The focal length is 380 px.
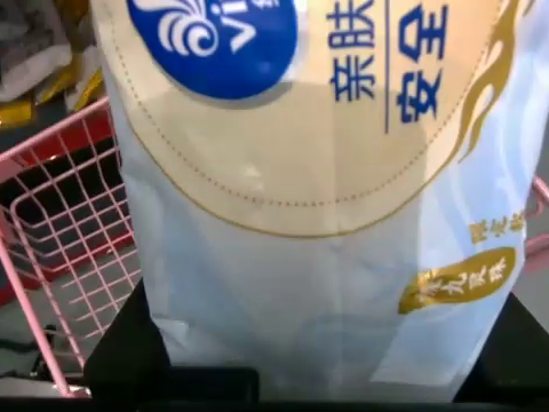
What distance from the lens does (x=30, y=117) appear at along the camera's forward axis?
24.03 inches

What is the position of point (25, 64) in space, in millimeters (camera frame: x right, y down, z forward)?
(-375, -213, 579)

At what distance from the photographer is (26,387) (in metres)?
0.730

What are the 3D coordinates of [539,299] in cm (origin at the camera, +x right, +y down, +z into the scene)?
(79.1, 27.9, 112.7)

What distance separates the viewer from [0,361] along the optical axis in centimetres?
91.8

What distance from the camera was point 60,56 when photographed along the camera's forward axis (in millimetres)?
575

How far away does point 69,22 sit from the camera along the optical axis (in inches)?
24.40

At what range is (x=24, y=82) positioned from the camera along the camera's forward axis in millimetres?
585

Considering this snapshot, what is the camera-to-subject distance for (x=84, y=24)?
0.624 meters

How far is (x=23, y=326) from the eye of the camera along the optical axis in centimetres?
94.0

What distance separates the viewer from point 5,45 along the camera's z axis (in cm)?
57.5

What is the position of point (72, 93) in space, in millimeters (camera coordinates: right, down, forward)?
(-322, -180, 612)
